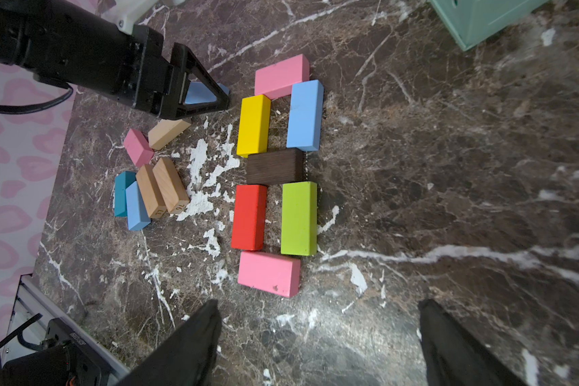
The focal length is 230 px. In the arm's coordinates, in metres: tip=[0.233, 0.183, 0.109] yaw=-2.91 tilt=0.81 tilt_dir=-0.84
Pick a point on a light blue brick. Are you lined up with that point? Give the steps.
Light blue brick: at (306, 111)
Spot straight below the gripper: (375, 278)
Gap right in the picture ≈ -0.053 m
Gap up in the picture ≈ 0.137 m
Picture right, in the arm's axes = (cos(yaw), sin(yaw)) = (cos(-2.91), sin(-2.91)) = (-0.973, -0.230)
Picture up, in the arm's axes = (-sin(yaw), cos(yaw)) = (0.230, -0.973)
Move = gap right × picture right + gap up × picture up = -0.053 × (-0.973, -0.230) + 0.137 × (0.230, -0.973) = (0.083, -0.121) m
Goal = tip + move = (0.233, 0.183) + (0.083, -0.121) = (0.316, 0.062) m
Length of the move = √(0.083² + (-0.121)²) = 0.147 m
Lined up (within 0.02 m)? 0.147 ≥ 0.02, so no
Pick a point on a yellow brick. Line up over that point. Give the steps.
Yellow brick: at (256, 105)
Spot straight below the gripper: (375, 278)
Gap right in the picture ≈ -0.114 m
Gap up in the picture ≈ 0.157 m
Picture right, in the arm's axes = (cos(yaw), sin(yaw)) = (cos(-2.91), sin(-2.91)) = (-0.973, -0.230)
Picture up, in the arm's axes = (-sin(yaw), cos(yaw)) = (0.230, -0.973)
Move = gap right × picture right + gap up × picture up = -0.114 × (-0.973, -0.230) + 0.157 × (0.230, -0.973) = (0.147, -0.127) m
Goal = tip + move = (0.233, 0.183) + (0.147, -0.127) = (0.380, 0.056) m
Length of the move = √(0.147² + (-0.127)²) = 0.194 m
Already lined up (within 0.02 m)? 0.194 ≥ 0.02, so no
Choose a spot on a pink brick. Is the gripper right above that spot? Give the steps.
Pink brick: at (276, 77)
Spot straight below the gripper: (375, 278)
Gap right in the picture ≈ -0.088 m
Gap up in the picture ≈ 0.181 m
Picture right, in the arm's axes = (cos(yaw), sin(yaw)) = (cos(-2.91), sin(-2.91)) = (-0.973, -0.230)
Picture up, in the arm's axes = (-sin(yaw), cos(yaw)) = (0.230, -0.973)
Move = gap right × picture right + gap up × picture up = -0.088 × (-0.973, -0.230) + 0.181 × (0.230, -0.973) = (0.127, -0.156) m
Goal = tip + move = (0.233, 0.183) + (0.127, -0.156) = (0.360, 0.027) m
Length of the move = √(0.127² + (-0.156)²) = 0.201 m
Lined up (within 0.02 m)? 0.201 ≥ 0.02, so no
